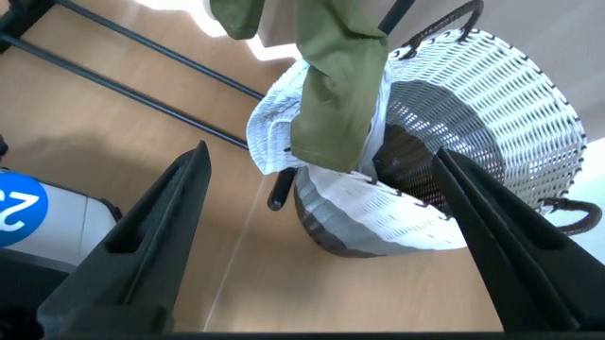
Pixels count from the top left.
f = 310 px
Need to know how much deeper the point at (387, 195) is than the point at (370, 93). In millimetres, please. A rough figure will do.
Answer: 59 mm
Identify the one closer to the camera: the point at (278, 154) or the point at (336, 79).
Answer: the point at (336, 79)
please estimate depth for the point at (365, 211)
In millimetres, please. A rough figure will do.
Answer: 438 mm
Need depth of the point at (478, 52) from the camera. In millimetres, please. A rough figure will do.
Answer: 567 mm
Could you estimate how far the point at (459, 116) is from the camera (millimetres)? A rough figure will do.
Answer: 710 mm
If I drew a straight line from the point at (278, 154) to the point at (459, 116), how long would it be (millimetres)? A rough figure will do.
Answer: 519 mm
